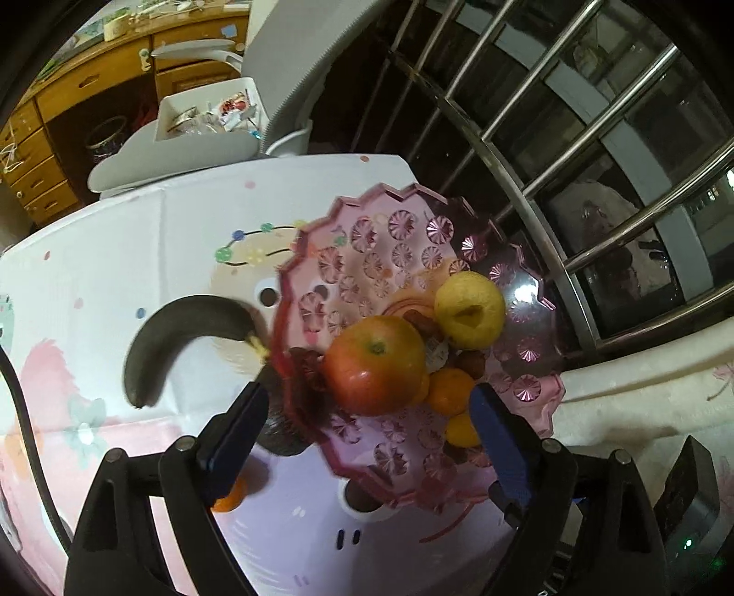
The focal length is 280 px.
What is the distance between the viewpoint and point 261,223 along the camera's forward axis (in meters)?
0.264

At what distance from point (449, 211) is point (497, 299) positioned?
10.1 cm

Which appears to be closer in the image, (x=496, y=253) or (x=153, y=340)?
(x=153, y=340)

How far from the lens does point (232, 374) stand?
0.211 metres

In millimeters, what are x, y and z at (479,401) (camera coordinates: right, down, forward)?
(43, 34, 97)

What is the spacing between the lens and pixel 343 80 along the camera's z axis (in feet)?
1.774

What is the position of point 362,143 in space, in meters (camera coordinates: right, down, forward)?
(-0.007, -0.457, 0.673)

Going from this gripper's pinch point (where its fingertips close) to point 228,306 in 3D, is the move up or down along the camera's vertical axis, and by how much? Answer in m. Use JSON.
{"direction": "up", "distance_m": 0.038}

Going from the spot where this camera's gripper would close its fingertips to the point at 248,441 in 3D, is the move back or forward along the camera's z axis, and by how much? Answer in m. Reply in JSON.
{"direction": "back", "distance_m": 0.045}

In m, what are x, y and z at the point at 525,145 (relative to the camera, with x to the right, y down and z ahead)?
(0.226, -0.236, 0.302)

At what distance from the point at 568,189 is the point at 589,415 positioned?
28.3cm

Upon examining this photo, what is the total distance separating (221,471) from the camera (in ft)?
0.218

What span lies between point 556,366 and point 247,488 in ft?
1.005

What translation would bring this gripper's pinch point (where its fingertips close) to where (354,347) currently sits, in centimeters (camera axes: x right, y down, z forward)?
(-0.6, -1.3, 3.8)

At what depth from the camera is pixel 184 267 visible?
225 millimetres

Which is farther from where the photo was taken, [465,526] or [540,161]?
[540,161]

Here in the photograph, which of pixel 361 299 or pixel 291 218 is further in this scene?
pixel 291 218

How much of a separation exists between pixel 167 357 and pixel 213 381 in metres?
0.048

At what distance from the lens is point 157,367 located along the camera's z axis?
7.12 inches

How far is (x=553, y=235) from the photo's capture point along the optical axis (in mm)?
313

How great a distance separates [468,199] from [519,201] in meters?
0.111

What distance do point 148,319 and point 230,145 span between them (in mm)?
230

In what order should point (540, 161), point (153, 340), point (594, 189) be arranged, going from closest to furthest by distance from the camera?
point (153, 340), point (594, 189), point (540, 161)

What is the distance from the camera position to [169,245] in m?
0.226

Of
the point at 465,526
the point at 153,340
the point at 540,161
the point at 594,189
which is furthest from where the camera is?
the point at 540,161

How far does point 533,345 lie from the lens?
256mm

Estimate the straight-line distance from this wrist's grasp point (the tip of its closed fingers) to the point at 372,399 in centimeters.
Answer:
3.6
